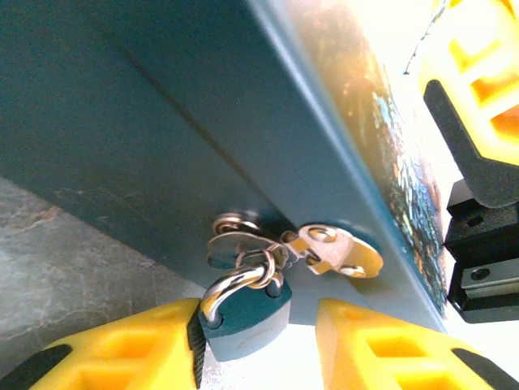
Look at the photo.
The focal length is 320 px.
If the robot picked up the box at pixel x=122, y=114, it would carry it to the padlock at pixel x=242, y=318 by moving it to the right in the frame.
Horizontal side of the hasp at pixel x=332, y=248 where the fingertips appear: left
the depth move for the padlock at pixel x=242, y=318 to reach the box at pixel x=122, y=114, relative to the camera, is closer
